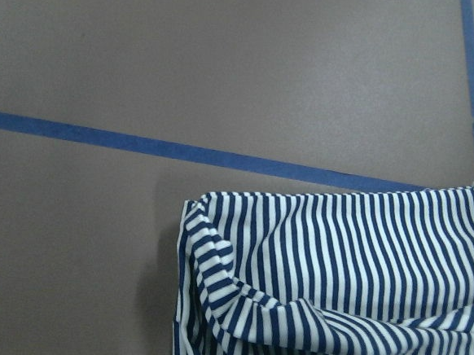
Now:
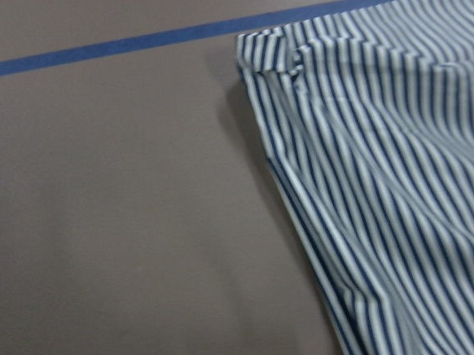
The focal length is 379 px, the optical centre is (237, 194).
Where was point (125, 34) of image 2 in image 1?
[100, 123]
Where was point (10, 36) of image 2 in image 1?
out of view
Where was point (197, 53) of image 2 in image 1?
[167, 173]
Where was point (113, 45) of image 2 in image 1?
[82, 130]
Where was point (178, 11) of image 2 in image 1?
[166, 119]
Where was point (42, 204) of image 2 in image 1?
out of view
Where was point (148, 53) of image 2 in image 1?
[115, 153]
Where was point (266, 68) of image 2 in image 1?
moved
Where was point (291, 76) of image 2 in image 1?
moved
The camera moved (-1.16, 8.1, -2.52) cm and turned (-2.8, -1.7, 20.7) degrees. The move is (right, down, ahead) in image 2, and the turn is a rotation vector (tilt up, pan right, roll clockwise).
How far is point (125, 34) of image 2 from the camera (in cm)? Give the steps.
In image 1: (100, 123)
Lens distortion: small
With the camera's turn undone = (100, 123) rotated by (2.8, 1.7, -20.7) degrees = (92, 156)
Parallax in y = 156 - 34 = 122 px
Pixels from centre = 156 - 194 = -38 px
Depth = (focal length · move down - pixels from centre · move ahead) / parallax = (379 · 8.1 - (-38) · (-2.52)) / 122 = (3069.9 - 95.76) / 122 = 2974.14 / 122 = 24.4 cm
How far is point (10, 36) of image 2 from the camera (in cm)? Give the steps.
In image 1: out of view, so can't triangulate
Depth ≈ 24.4 cm
